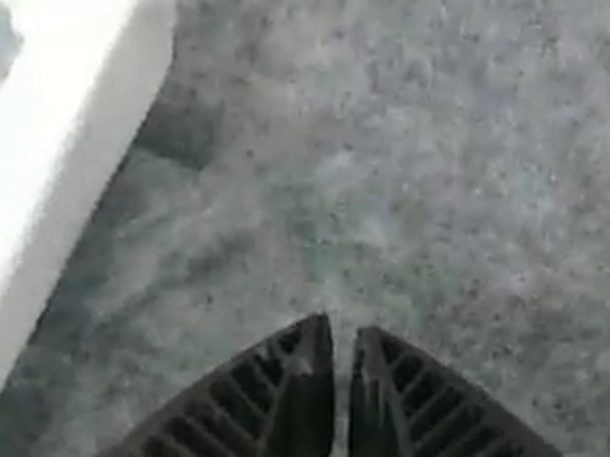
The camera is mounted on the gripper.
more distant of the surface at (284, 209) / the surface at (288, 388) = the surface at (284, 209)
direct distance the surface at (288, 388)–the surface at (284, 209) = 4.9 centimetres
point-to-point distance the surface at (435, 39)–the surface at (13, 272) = 8.0 centimetres
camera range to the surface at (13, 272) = 14.6 centimetres
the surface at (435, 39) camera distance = 16.3 centimetres
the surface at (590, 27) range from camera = 15.9 centimetres
